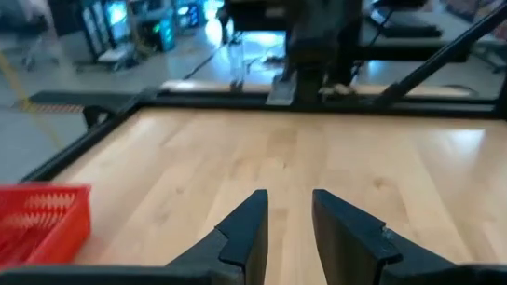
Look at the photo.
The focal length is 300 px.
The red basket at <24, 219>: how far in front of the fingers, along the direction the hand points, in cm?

19.7

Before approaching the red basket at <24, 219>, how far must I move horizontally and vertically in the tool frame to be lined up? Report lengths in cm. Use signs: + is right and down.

(-28.2, 12.9)

